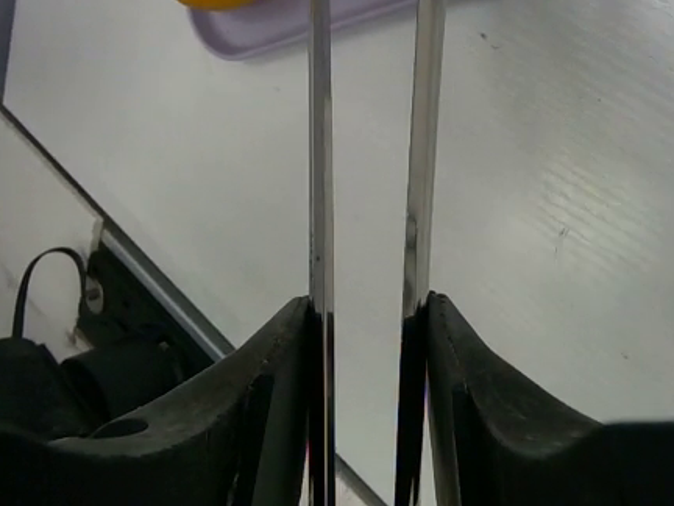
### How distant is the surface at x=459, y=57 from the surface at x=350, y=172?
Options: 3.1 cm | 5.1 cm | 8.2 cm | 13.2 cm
8.2 cm

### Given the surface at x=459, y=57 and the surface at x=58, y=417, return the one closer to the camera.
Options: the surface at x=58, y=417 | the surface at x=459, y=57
the surface at x=459, y=57

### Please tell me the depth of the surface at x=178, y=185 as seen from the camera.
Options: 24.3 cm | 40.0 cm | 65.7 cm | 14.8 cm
40.0 cm

